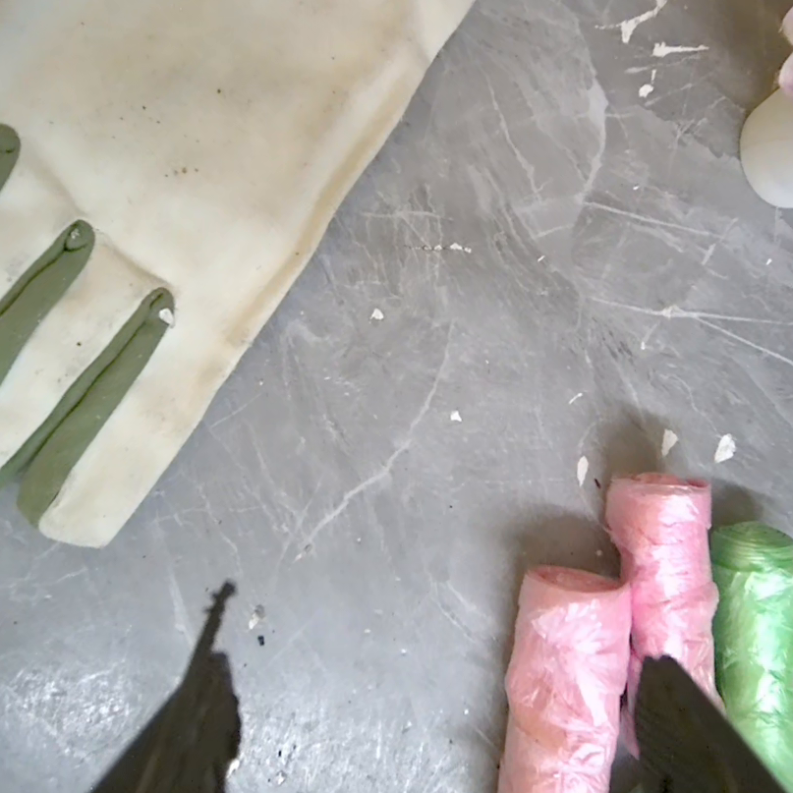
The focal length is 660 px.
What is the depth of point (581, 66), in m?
0.292
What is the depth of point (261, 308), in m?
0.242
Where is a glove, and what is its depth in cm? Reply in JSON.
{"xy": [59, 225], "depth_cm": 22.4}
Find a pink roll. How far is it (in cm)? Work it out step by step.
Position in the image: (576, 605)
Edge pixels: (508, 725), (617, 740)
Size in pixels = sqrt((617 - 508)^2 + (740 - 725)^2) = 110 px
Actual size: about 3.9 cm
Distance = focal length * actual size / size in pixels = 660 * 3.9 / 110 = 23.4 cm
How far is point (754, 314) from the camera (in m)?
0.306
